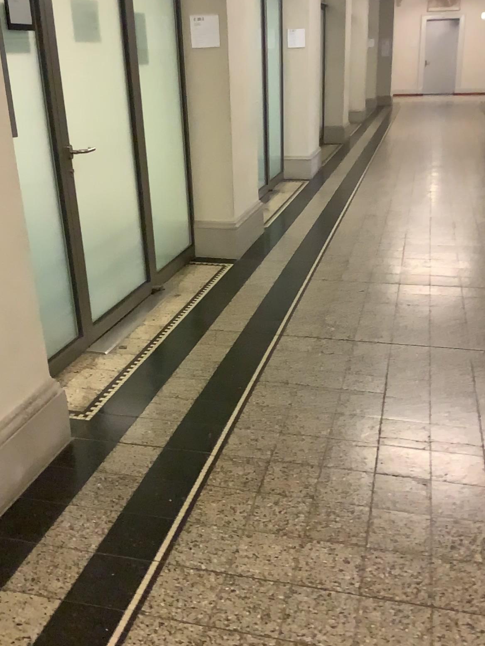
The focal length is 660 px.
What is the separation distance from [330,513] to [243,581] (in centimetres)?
43

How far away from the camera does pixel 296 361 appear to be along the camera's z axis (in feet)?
11.1

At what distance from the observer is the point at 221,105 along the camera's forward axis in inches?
187

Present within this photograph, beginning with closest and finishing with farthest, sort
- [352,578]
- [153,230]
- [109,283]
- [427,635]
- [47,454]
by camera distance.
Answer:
[427,635] → [352,578] → [47,454] → [109,283] → [153,230]

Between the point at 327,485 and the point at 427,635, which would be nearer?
the point at 427,635

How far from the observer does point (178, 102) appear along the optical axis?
482 cm

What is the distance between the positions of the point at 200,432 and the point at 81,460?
1.59 feet

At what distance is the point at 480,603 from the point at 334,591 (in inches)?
16.2

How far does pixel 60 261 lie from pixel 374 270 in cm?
231

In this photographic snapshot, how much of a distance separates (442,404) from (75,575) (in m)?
1.70

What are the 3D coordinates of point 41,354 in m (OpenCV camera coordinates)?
(-0.79, 0.12, 2.60)

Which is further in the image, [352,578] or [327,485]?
[327,485]

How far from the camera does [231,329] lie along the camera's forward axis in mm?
3807

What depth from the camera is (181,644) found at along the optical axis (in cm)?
180

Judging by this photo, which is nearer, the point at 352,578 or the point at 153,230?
the point at 352,578

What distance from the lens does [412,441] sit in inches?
105

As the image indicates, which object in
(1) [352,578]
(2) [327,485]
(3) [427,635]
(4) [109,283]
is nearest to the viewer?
(3) [427,635]

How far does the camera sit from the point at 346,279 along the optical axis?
453cm

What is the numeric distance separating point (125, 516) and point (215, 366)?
1.18 metres

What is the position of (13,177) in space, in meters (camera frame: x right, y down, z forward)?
(-0.79, -0.50, 2.28)

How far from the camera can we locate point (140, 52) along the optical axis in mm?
3982

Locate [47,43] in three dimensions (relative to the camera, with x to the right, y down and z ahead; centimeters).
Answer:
(-87, -125, 293)

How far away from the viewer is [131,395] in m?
3.11
